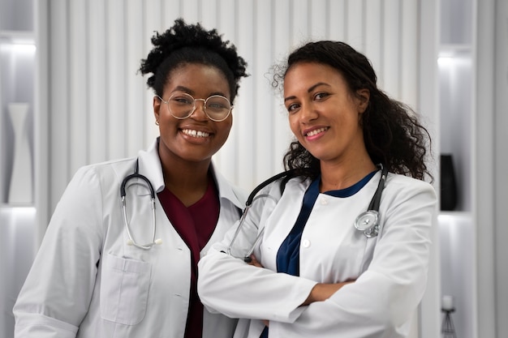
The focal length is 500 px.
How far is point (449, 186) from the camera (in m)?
2.51
